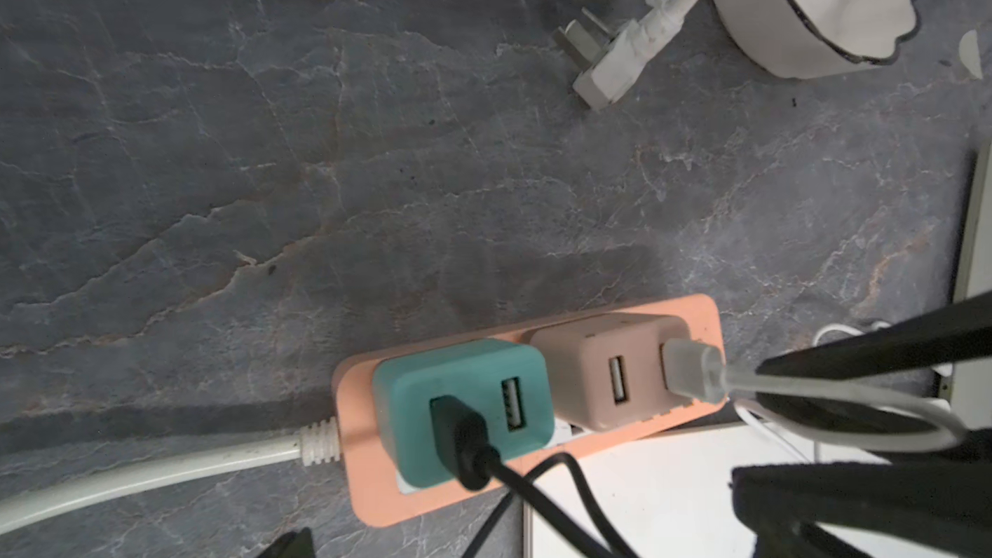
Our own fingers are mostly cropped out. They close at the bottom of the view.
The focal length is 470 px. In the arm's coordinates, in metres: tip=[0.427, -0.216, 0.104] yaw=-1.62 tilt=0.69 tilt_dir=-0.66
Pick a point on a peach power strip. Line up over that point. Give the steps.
Peach power strip: at (383, 503)
Where the gripper would land: (421, 444)
Offset right in the picture ≈ -0.019 m
Offset up in the picture ≈ -0.009 m
Picture right, in the arm's axes = (cos(yaw), sin(yaw)) = (cos(-1.62), sin(-1.62)) = (-0.049, -0.999)
Picture up, in the arm's axes = (-sin(yaw), cos(yaw)) = (0.999, -0.049)
Move = offset right * picture right + offset up * picture up = -0.019 * (-0.049, -0.999) + (-0.009) * (0.999, -0.049) = (-0.008, 0.019) m
Target = tip + move = (0.427, -0.216) + (-0.008, 0.019) = (0.419, -0.197) m
Distance to move = sqrt((-0.008)^2 + 0.019^2) = 0.021 m
Lined up already (within 0.02 m)? 0.021 >= 0.02, so no
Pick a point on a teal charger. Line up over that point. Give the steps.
Teal charger: at (490, 372)
Where the gripper would land: (421, 444)
Offset right in the picture ≈ -0.001 m
Offset up in the picture ≈ 0.032 m
Picture right, in the arm's axes = (cos(yaw), sin(yaw)) = (cos(-1.62), sin(-1.62)) = (-0.049, -0.999)
Picture up, in the arm's axes = (-sin(yaw), cos(yaw)) = (0.999, -0.049)
Move = offset right * picture right + offset up * picture up = -0.001 * (-0.049, -0.999) + 0.032 * (0.999, -0.049) = (0.032, -0.001) m
Target = tip + move = (0.427, -0.216) + (0.032, -0.001) = (0.459, -0.217) m
Distance to move = sqrt(0.032^2 + (-0.001)^2) = 0.032 m
Lined up already (within 0.02 m)? 0.032 >= 0.02, so no
